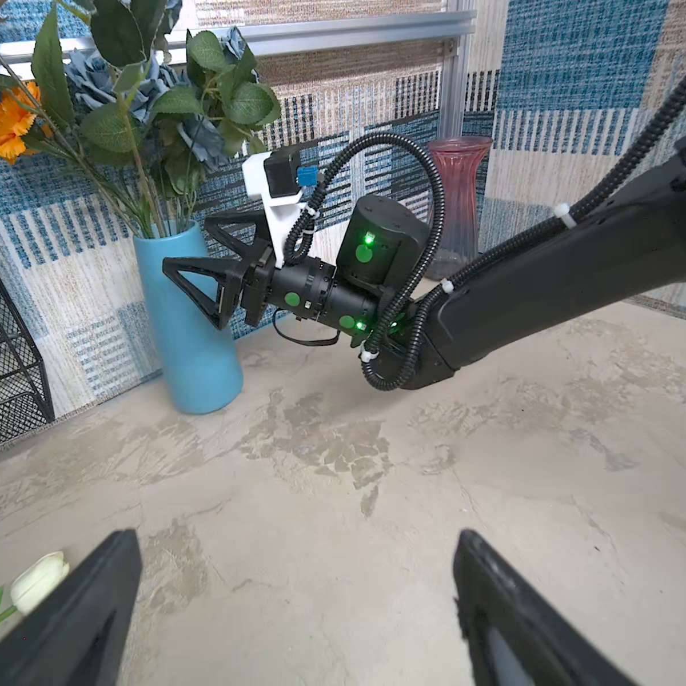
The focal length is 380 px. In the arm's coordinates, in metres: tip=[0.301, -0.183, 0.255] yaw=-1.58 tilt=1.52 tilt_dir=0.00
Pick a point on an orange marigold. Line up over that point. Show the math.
Orange marigold: at (9, 127)
Going straight down, the gripper lands: below the image
Offset right in the image ≈ -0.240 m
Offset up in the image ≈ 0.332 m
Image right, in the arm's axes = (cos(yaw), sin(yaw)) = (cos(-1.58), sin(-1.58)) = (-0.009, -1.000)
Image up, in the arm's axes = (-sin(yaw), cos(yaw)) = (1.000, -0.009)
Move = offset right × image right + offset up × image up = -0.240 × (-0.009, -1.000) + 0.332 × (1.000, -0.009) = (0.334, 0.237) m
New position = tip + move = (0.301, -0.183) + (0.334, 0.237) = (0.635, 0.054) m
Distance to move = √(0.334² + 0.237²) = 0.410 m
Lined up to begin with (within 0.02 m)? 0.410 ≥ 0.02, so no
